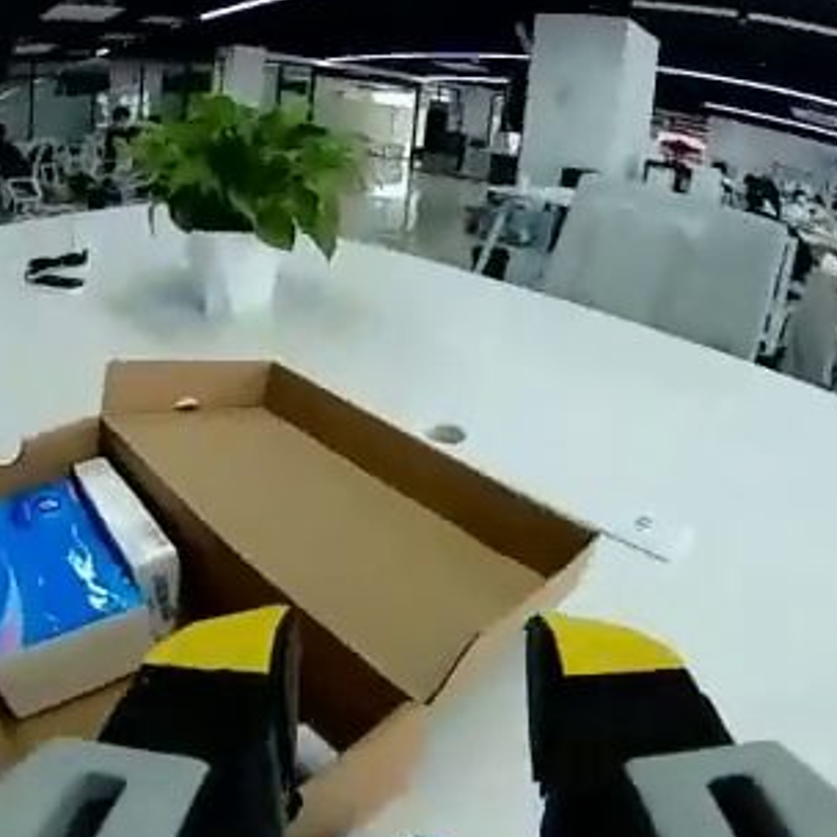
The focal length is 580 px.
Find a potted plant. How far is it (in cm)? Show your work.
Pixel: (246, 177)
Edge pixels: (182, 229), (353, 139)
Size in pixels = sqrt((353 - 182)^2 + (229 - 139)^2) = 193 px
Actual size ≈ 27.9 cm
Distance from the camera = focal length * actual size / size in pixels = 580 * 27.9 / 193 = 83.8 cm
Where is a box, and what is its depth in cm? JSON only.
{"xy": [56, 604], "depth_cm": 24.4}
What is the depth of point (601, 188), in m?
1.110
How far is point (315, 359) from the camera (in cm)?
72.8
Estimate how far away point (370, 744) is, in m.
0.174
